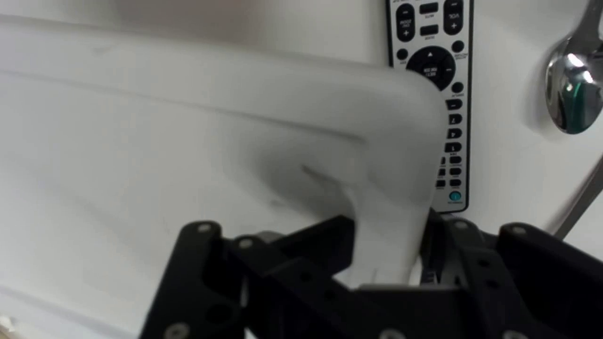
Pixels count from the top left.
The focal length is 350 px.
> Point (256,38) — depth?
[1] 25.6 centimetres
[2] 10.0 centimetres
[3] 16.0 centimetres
1
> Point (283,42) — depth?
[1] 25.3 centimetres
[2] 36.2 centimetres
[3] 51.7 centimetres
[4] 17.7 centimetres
1
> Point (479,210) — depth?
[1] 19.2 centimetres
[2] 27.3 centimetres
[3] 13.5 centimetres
2
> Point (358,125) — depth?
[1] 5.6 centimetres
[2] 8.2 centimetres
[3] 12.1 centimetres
3
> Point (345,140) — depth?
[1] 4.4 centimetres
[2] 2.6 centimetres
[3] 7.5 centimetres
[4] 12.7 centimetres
4
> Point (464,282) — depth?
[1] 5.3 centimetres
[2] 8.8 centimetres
2
